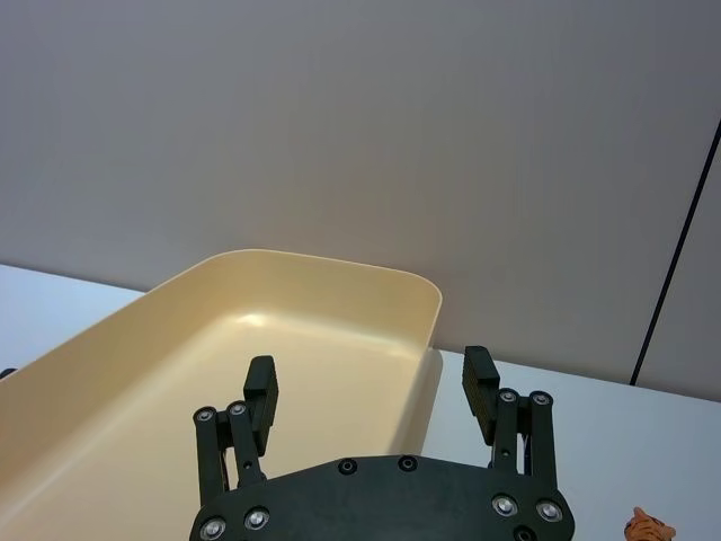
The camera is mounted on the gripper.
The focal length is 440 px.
From the viewpoint of this shot, is the spot at <180, 83> under 10 inches away?
Options: No | Yes
No
which one closer to camera, the spot at <425, 18> or the spot at <619, 272>?
Options: the spot at <619, 272> | the spot at <425, 18>
the spot at <425, 18>
I'd like the distance from the camera to the spot at <353, 470>.
Options: 2.2 inches | 4.5 inches
4.5 inches
Could you estimate how far the spot at <555, 419> is from the camera?
Options: 9.3 inches | 38.9 inches | 24.1 inches | 15.0 inches
15.0 inches
Please estimate how far the spot at <555, 419> lies from the spot at <180, 83>.
Options: 18.2 inches | 30.2 inches | 49.9 inches
18.2 inches
Give me the range from the camera to the spot at <416, 443>.
Options: 13.9 inches | 8.1 inches
13.9 inches
What's the depth to the spot at <254, 21>?
Options: 9.1 inches | 15.0 inches
15.0 inches
Quick check: how far is the spot at <619, 272> from the spot at <425, 18>?
Options: 7.2 inches | 10.8 inches
10.8 inches
